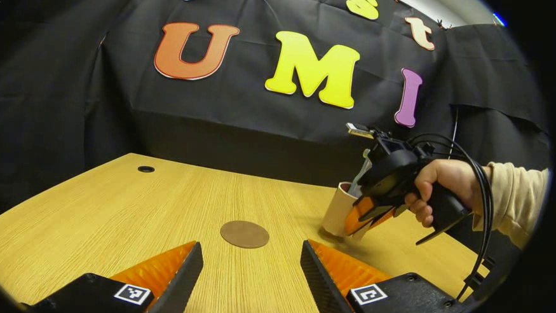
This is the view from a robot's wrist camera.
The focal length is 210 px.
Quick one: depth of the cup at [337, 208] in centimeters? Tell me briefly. About 34.8 centimeters.
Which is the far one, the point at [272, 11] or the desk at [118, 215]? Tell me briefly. the point at [272, 11]
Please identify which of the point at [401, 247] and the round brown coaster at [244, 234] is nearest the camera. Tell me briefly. The round brown coaster at [244, 234] is closer to the camera.
